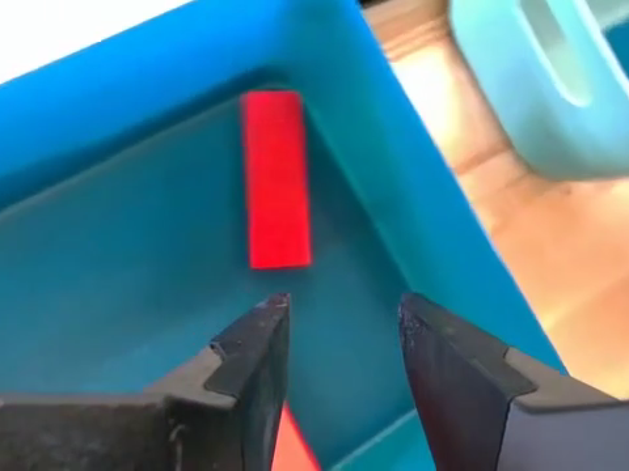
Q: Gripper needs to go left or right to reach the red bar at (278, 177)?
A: Going by the photo, left.
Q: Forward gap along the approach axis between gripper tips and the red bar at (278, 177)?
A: Still 3.2 in.
